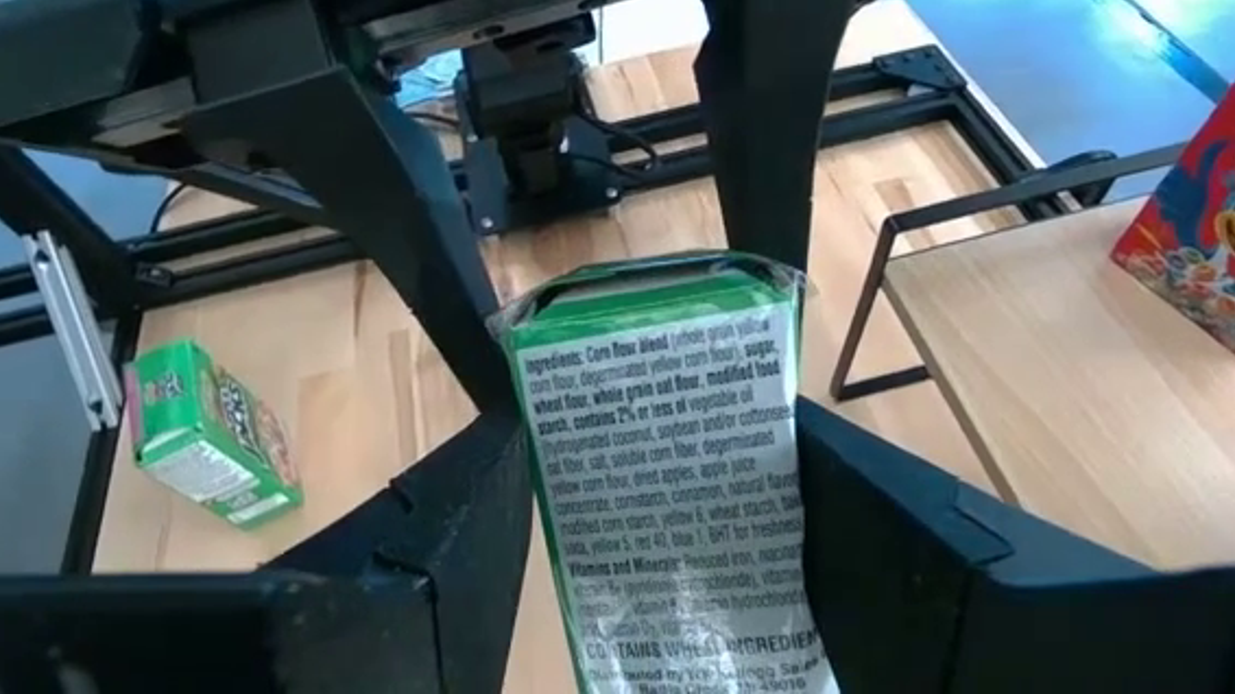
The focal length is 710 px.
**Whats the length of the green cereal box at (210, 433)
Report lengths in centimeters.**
Around 13.4 cm long.

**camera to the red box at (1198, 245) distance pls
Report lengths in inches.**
12.1 in from the camera.

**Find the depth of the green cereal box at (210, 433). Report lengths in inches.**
Roughly 15.7 in.

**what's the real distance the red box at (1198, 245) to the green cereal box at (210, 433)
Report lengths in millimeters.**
Around 502 mm, point to point.

